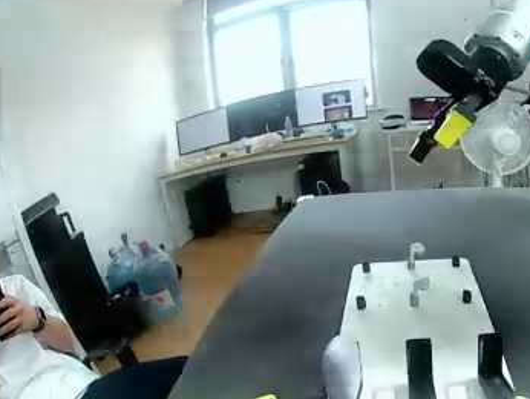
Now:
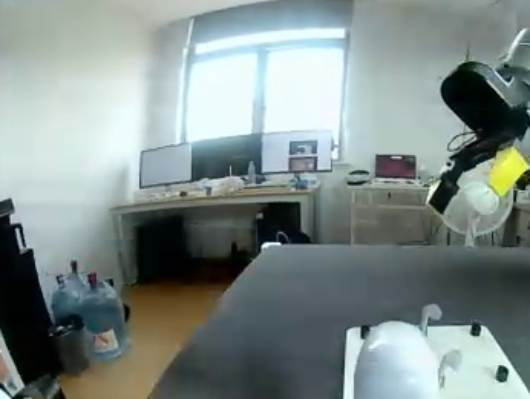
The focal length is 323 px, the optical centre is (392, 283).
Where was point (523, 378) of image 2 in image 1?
[485, 299]
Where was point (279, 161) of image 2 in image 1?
[315, 113]
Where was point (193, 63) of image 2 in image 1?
[215, 32]
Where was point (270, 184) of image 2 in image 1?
[307, 136]
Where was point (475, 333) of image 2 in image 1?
[456, 265]
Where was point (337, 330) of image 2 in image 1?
[350, 266]
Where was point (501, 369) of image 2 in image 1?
[466, 292]
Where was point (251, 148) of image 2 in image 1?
[286, 103]
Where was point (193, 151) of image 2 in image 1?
[228, 114]
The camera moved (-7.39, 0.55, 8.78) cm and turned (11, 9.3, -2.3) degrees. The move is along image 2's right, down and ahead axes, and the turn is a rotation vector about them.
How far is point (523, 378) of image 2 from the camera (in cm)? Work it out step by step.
Same point in image 1: (485, 299)
Lens distortion: too large to triangulate
Estimated depth ≈ 28.0 cm
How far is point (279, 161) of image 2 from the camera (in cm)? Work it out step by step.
Same point in image 1: (315, 113)
Lens distortion: too large to triangulate
Estimated depth ≈ 225.2 cm
